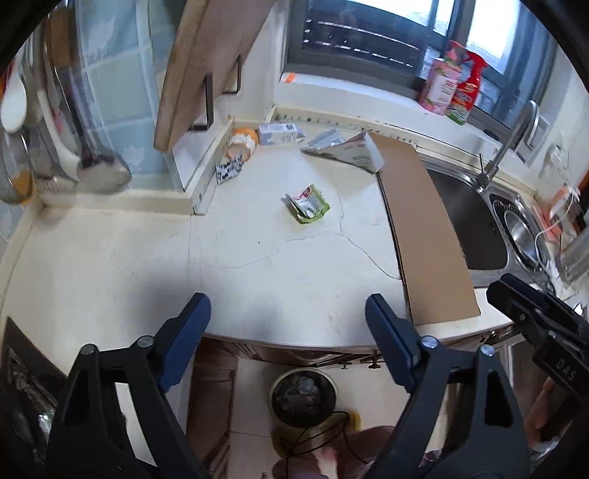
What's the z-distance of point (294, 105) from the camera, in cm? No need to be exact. Close to 54 cm.
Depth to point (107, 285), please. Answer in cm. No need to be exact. Roughly 26 cm.
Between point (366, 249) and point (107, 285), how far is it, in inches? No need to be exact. ~16 in
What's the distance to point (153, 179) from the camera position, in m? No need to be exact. About 0.31 m.
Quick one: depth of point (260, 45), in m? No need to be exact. Approximately 0.34 m.
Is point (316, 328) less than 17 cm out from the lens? no
